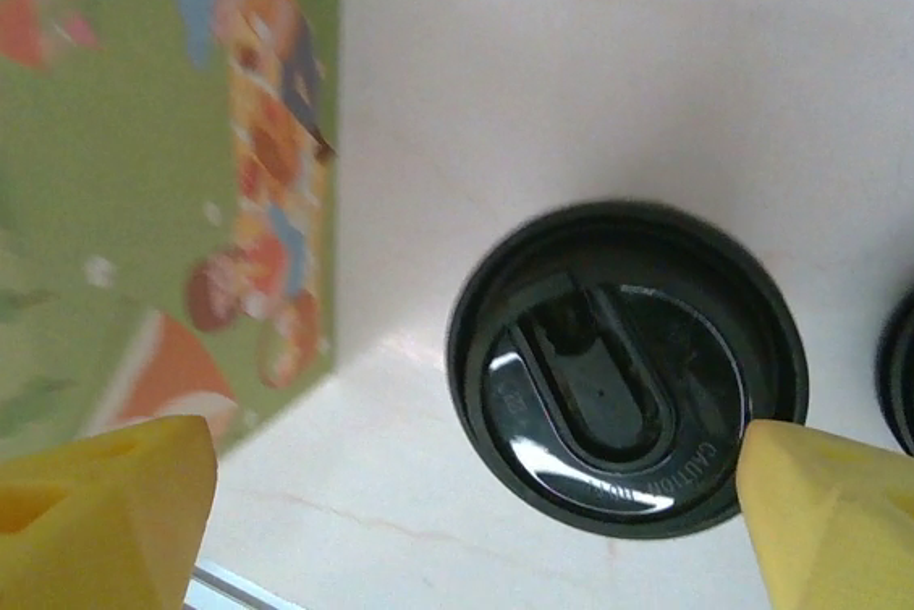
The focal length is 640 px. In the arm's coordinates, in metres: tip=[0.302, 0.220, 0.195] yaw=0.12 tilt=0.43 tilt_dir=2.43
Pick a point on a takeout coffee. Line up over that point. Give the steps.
Takeout coffee: at (626, 368)
Spot straight below the gripper: (552, 329)
Gap right in the picture ≈ 0.017 m
Gap up in the picture ≈ -0.008 m
Picture right, in the arm's axes = (cos(yaw), sin(yaw)) = (cos(0.12), sin(0.12)) = (0.993, 0.120)
Picture up, in the arm's axes = (-sin(yaw), cos(yaw)) = (-0.120, 0.993)
Move = gap right × picture right + gap up × picture up = 0.017 × (0.993, 0.120) + (-0.008) × (-0.120, 0.993) = (0.018, -0.006) m
Target = tip + move = (0.302, 0.220) + (0.018, -0.006) = (0.320, 0.214) m
Length of the move = √(0.018² + (-0.006)²) = 0.019 m
Already lined up (within 0.02 m)? 0.019 < 0.02, so yes
